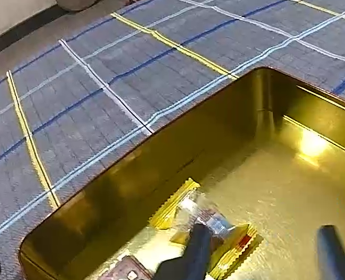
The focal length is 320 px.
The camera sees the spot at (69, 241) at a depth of 21.4 cm.
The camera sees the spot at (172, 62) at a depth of 38.6 cm.
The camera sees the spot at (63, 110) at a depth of 37.3 cm.
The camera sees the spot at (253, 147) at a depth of 26.0 cm.
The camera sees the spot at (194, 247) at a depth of 10.3 cm.
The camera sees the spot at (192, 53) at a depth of 39.2 cm.
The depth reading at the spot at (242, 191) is 23.3 cm.
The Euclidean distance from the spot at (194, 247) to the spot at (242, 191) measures 13.8 cm.
